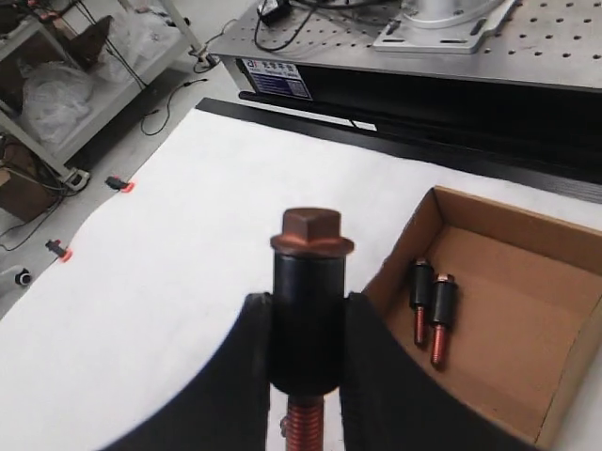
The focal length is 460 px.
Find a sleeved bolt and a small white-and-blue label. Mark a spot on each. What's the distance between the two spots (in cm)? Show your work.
Sleeved bolt: pixel (310, 231), depth ≈ 10.8 cm
Small white-and-blue label: pixel (275, 73), depth ≈ 67.1 cm
Difference in the image plane ≈ 20.3 cm
Depth difference = 67.1 - 10.8 = 56.3 cm
Distance = √(difference in the image plane² + depth difference²) = √(20.3² + 56.3²) = 59.8 cm
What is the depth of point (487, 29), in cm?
47.1
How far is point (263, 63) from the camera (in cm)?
66.9
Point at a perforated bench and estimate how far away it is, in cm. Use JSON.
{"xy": [528, 42], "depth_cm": 44.3}
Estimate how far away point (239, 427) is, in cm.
7.9
